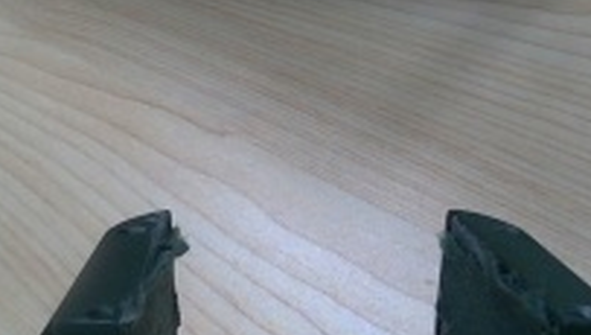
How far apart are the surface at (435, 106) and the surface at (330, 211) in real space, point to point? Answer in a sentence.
Between the surface at (435, 106) and the surface at (330, 211), the distance is 4.7 cm.
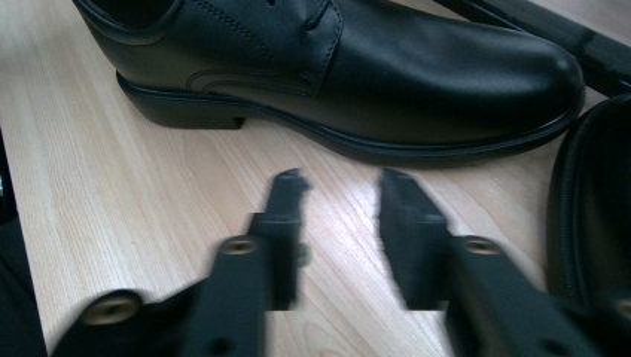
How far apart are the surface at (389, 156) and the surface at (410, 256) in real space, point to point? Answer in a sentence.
Between the surface at (389, 156) and the surface at (410, 256), the distance is 11.4 cm.
